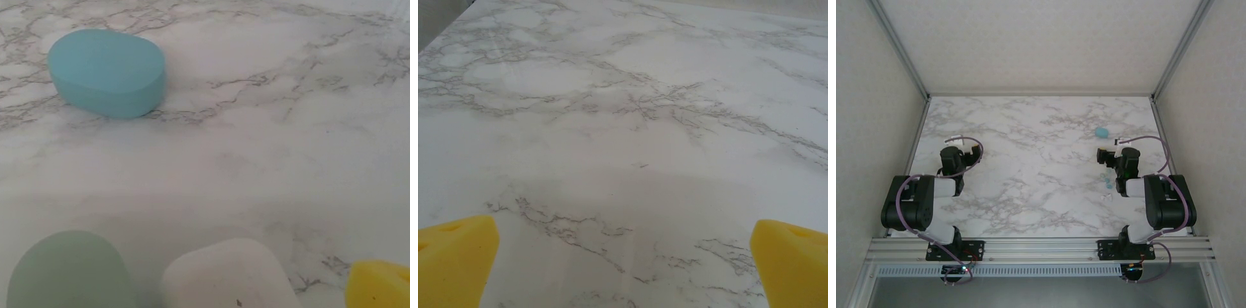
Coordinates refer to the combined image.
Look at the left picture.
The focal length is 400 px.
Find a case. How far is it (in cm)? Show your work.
Position in the image: (107, 72)
Endpoints: (47, 59), (164, 86)
Span in pixels = sqrt((164 - 47)^2 + (86 - 59)^2) = 120 px
Real span: about 5.9 cm
Distance = focal length * real span / span in pixels = 400 * 5.9 / 120 = 19.7 cm
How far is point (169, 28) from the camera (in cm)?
24.4
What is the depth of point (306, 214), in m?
0.17
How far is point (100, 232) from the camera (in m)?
0.17
